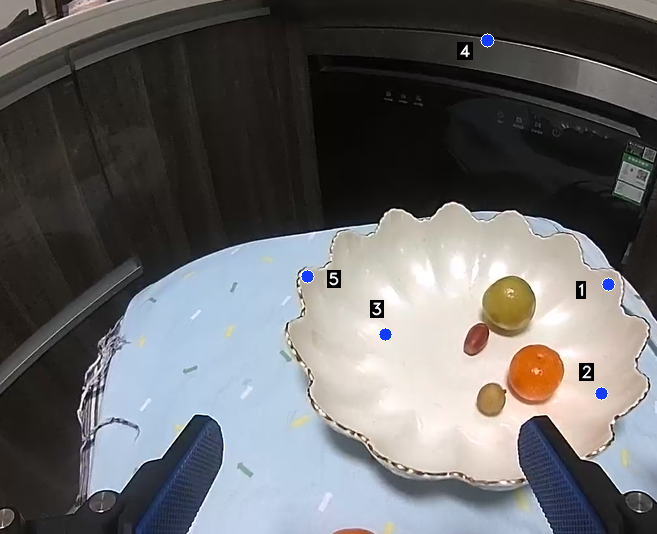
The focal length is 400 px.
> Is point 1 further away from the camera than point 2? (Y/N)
Y.
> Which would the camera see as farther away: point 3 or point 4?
Point 4.
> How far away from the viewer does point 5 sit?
Approx. 32.6 cm.
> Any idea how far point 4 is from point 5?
Approx. 40.6 cm.
